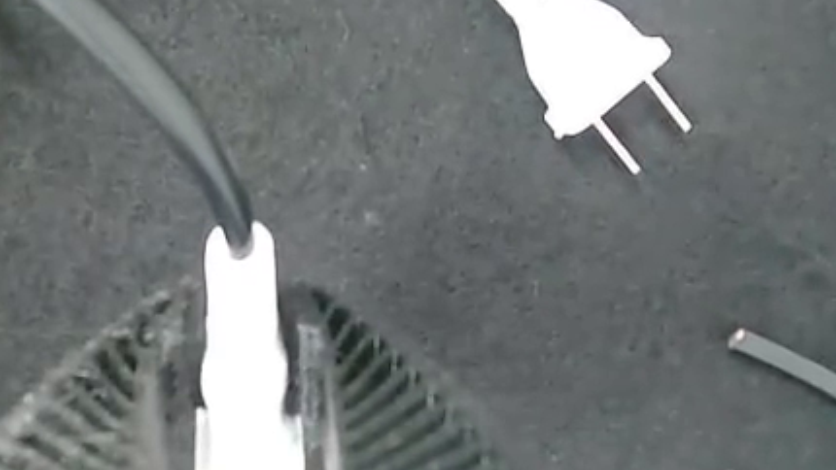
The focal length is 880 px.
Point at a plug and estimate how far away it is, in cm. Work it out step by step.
Location: (242, 393)
Edge pixels: (201, 364), (288, 364)
Span in the image = 288 − 201 = 87 px
True span ≈ 1.2 cm
Depth = focal length × true span ÷ span in the image = 880 × 1.2 ÷ 87 = 12.1 cm
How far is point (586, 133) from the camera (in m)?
0.171
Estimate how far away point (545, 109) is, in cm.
17.1
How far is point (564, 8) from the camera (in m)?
0.161
